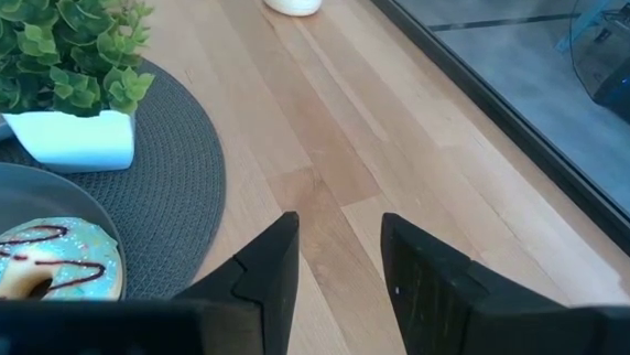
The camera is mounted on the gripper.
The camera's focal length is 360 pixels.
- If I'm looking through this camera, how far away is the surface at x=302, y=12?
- 18.6 inches
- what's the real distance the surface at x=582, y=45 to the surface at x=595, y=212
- 124.0 inches
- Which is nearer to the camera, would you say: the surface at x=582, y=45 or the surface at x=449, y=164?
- the surface at x=449, y=164
